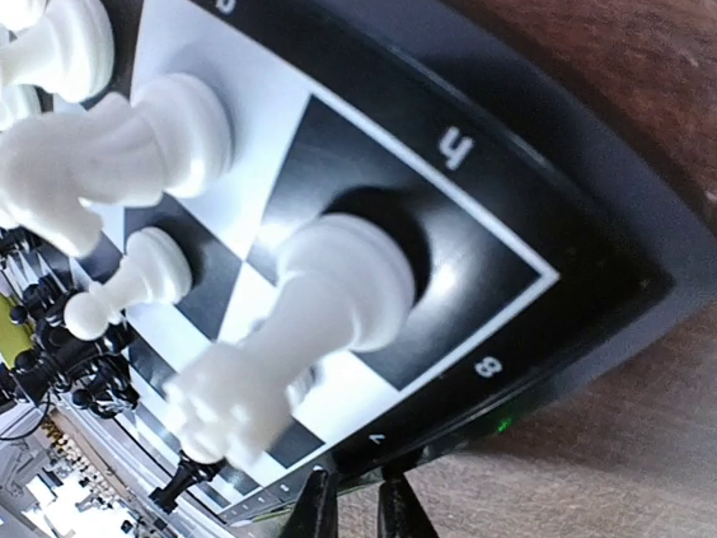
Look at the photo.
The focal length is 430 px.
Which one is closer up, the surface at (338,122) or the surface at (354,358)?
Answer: surface at (338,122)
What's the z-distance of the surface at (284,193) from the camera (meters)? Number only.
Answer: 0.060
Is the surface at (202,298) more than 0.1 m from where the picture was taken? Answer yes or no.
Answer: No.
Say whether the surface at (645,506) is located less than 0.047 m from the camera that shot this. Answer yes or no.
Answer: No.
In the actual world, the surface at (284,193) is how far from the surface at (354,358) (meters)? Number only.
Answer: 0.029
